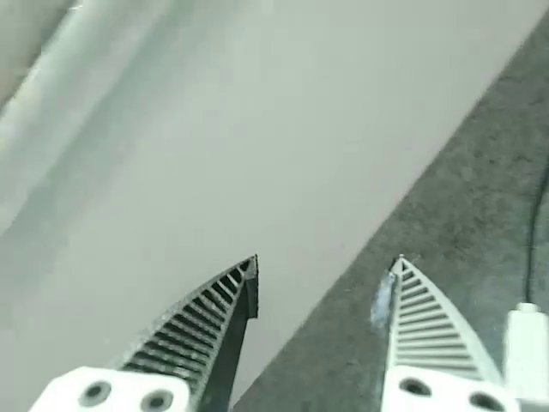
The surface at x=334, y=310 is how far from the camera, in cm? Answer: 33.9 centimeters
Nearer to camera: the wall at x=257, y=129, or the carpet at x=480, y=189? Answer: The wall
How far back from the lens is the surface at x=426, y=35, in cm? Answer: 28.4 centimeters
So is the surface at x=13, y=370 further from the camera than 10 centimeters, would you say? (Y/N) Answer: Y
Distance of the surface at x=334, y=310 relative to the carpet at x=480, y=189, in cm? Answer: 15.4 centimeters
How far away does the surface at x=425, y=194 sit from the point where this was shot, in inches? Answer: 13.1 inches
